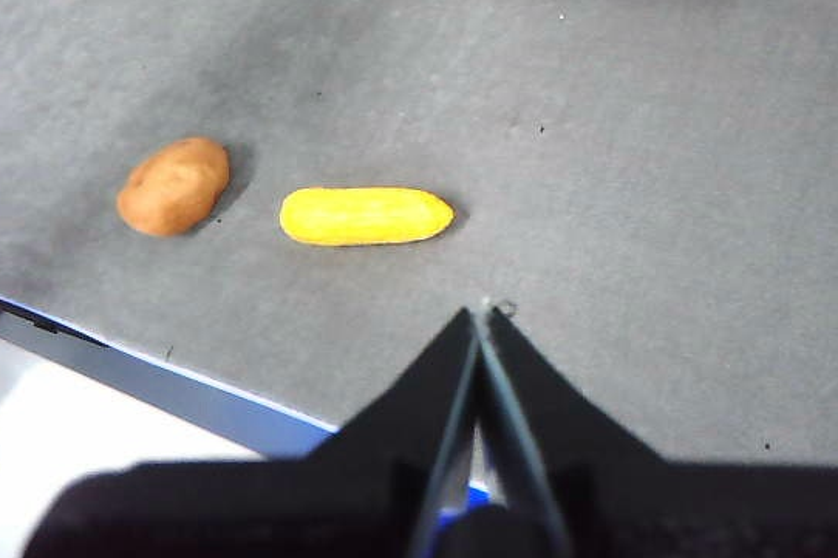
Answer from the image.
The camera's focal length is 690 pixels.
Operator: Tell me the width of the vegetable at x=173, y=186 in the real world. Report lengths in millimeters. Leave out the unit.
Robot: 67
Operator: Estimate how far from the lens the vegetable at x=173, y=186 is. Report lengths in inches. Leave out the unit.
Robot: 21.7
